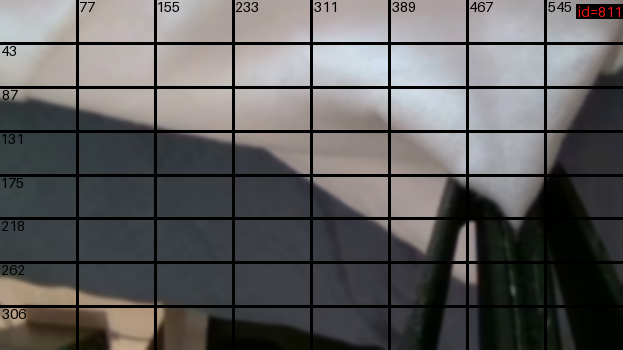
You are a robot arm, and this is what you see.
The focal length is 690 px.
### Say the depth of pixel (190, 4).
It's about 16.4 centimetres away.

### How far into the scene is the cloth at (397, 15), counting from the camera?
About 13.5 centimetres.

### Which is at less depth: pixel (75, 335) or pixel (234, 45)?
pixel (234, 45)

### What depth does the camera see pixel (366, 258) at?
About 22.3 centimetres from the camera.

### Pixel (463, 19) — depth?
Maybe 12.3 centimetres.

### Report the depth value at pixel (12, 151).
Maybe 30.2 centimetres.

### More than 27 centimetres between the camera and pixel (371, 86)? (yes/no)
No.

